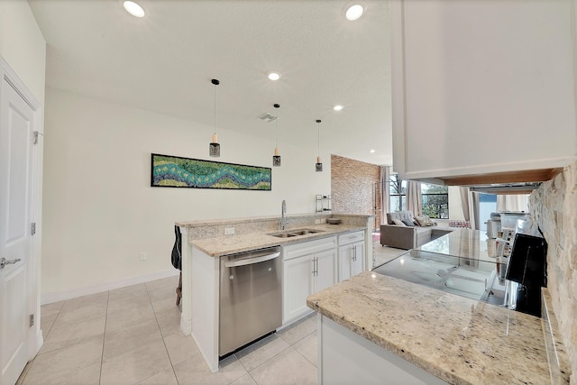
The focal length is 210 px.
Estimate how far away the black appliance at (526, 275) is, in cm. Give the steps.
Edge pixels: (533, 235), (520, 312)
Real size ≈ 29.8 cm
Size in pixels = √((533 − 520)² + (312 − 235)²) = 78 px
Depth = focal length × real size ÷ size in pixels = 210 × 29.8 ÷ 78 = 80.2 cm
